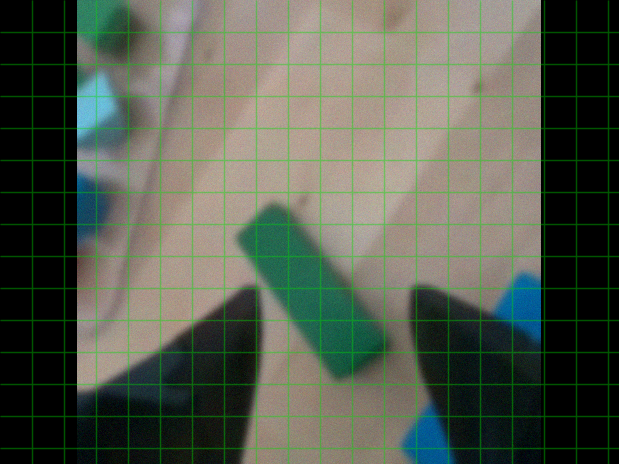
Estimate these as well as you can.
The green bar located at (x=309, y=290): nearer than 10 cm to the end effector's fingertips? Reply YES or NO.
YES.

